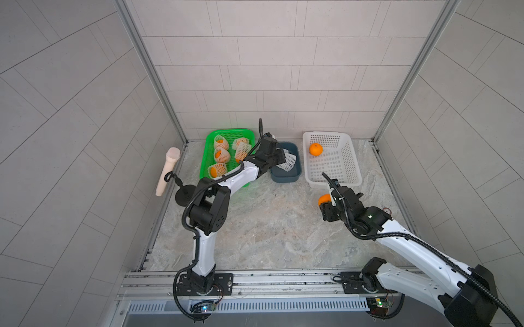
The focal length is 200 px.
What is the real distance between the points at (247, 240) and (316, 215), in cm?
32.7
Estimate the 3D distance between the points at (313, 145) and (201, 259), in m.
0.782
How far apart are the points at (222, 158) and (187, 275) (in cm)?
55.3
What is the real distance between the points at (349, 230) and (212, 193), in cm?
40.9
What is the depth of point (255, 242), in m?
0.842
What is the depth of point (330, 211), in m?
0.717
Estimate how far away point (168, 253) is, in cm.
81.1
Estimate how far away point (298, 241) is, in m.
0.849
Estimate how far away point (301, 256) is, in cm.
81.0
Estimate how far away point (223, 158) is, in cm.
105.9
